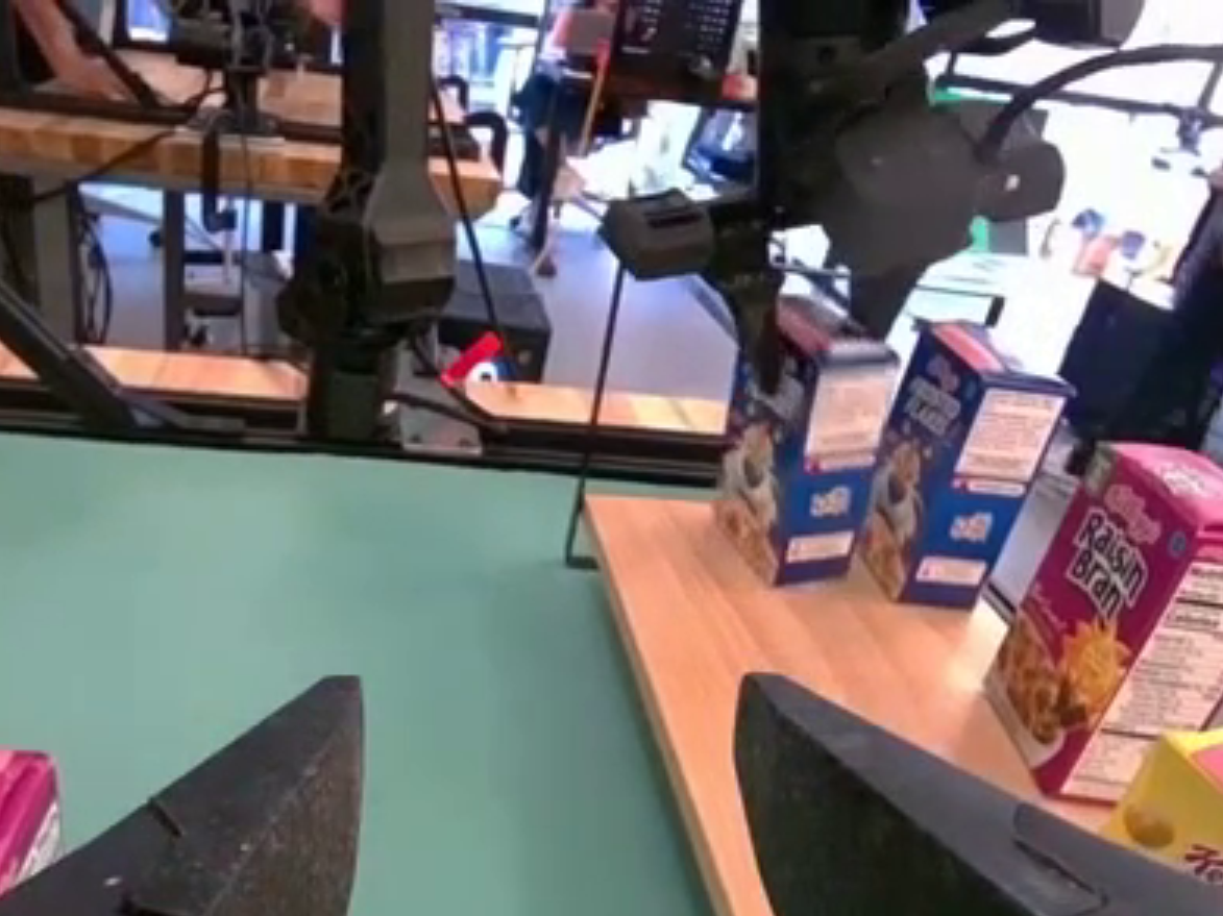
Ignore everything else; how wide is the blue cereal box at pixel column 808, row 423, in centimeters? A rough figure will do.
~7 centimeters.

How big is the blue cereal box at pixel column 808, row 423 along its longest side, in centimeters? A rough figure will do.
~13 centimeters.

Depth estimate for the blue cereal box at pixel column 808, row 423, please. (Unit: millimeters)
~449 millimeters.

